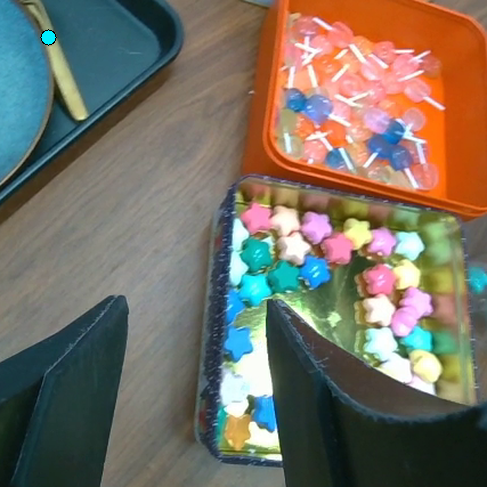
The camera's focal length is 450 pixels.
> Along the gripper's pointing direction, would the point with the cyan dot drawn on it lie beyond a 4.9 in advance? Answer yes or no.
Yes
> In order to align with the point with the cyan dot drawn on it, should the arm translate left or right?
Left
